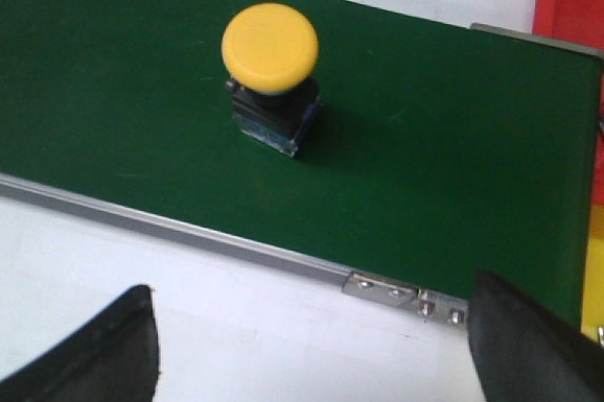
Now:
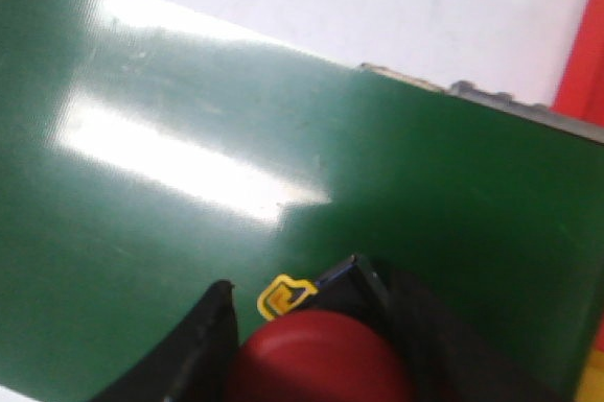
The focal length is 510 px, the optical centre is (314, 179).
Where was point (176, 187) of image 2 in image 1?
hidden
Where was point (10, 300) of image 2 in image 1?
[188, 180]
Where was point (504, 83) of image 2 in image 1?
hidden
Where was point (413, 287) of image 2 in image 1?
on the gripper
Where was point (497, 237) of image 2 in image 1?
[514, 113]
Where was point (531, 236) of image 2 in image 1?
[535, 110]
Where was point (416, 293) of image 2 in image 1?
on the gripper
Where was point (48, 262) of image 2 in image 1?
[213, 154]
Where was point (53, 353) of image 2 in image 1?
[222, 213]
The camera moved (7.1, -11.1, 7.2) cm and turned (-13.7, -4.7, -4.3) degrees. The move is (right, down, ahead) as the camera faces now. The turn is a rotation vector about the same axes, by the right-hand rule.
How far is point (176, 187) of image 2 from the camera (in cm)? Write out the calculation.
In image 1: hidden, so can't triangulate
Estimated depth ≈ 19.0 cm
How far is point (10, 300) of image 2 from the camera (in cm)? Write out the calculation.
In image 1: (188, 180)
Lens distortion: small
Corrected for the turn = (188, 180) rotated by (13.7, 4.7, 4.3) degrees = (234, 49)
Shift in y = 49 − 300 = -251 px
Pixels from centre = 49 − 179 = -130 px
Depth = (focal length × move down − pixels from centre × move ahead) ÷ shift = (510 × (-11.1) − (-130) × 7.2) ÷ (-251) = (-5661 − (-936)) ÷ (-251) = -4725 ÷ (-251) = 18.8 cm
